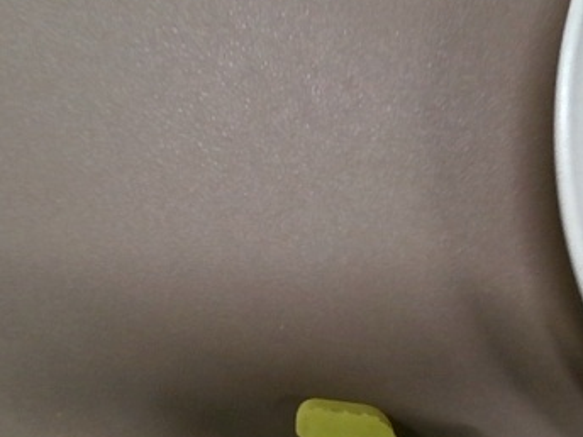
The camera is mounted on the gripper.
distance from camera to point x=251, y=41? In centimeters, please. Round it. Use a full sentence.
Point x=251, y=41 lies at roughly 15cm from the camera.
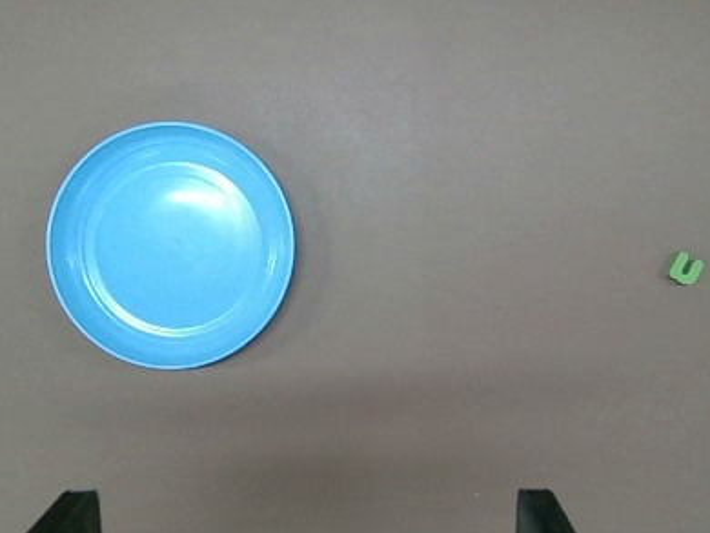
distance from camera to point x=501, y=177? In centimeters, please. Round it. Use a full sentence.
Point x=501, y=177 lies at roughly 59cm from the camera.
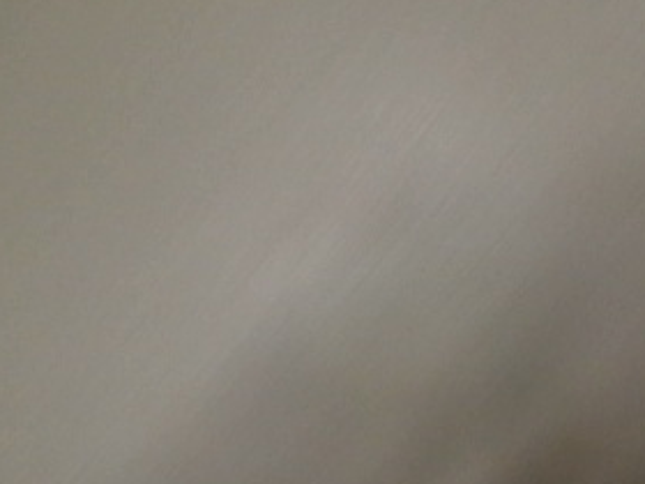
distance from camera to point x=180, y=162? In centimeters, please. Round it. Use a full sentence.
Point x=180, y=162 lies at roughly 21cm from the camera.
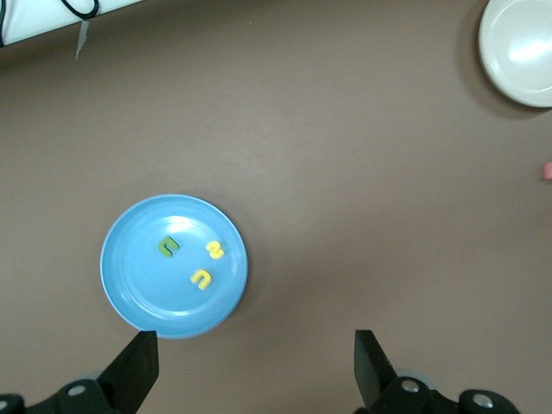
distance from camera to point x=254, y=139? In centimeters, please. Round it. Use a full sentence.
Point x=254, y=139 lies at roughly 48cm from the camera.
